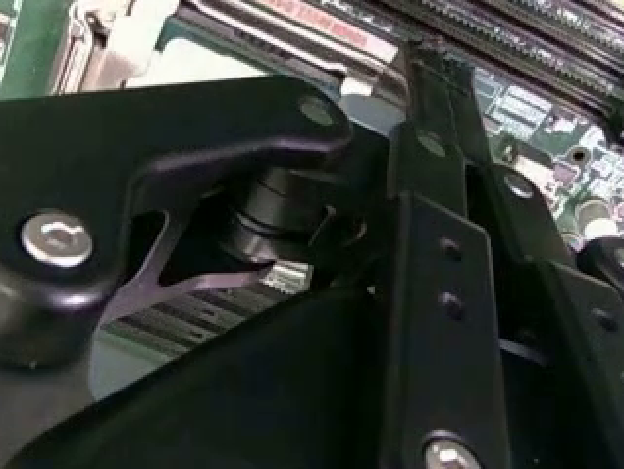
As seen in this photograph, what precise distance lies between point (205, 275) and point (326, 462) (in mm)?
45

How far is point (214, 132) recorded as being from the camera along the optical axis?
0.331 ft

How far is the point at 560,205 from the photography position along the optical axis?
0.191m

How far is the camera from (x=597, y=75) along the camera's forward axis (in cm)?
16.5

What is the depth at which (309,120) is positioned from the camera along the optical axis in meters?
0.113

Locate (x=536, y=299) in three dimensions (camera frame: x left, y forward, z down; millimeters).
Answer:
(-29, 99, 8)

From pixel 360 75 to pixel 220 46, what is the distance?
0.104 feet

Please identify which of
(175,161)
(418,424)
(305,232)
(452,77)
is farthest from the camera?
(452,77)

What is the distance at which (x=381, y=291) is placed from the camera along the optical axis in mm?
88

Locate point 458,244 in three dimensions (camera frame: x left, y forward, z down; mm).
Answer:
(-18, 97, 1)

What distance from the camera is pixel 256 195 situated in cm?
11.1

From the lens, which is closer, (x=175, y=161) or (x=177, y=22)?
(x=175, y=161)

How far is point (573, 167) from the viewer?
0.603 ft

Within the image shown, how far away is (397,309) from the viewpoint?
0.082 meters

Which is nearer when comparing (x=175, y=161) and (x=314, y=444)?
(x=314, y=444)

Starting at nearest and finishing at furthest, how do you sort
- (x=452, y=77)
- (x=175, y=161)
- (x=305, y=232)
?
(x=175, y=161) < (x=305, y=232) < (x=452, y=77)

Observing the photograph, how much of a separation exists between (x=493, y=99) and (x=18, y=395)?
13.0cm

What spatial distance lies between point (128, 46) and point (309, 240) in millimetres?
80

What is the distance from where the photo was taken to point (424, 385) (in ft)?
0.242

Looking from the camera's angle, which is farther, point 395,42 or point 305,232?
point 395,42

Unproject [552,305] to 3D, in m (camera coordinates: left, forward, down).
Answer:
(-0.030, 0.095, 0.009)
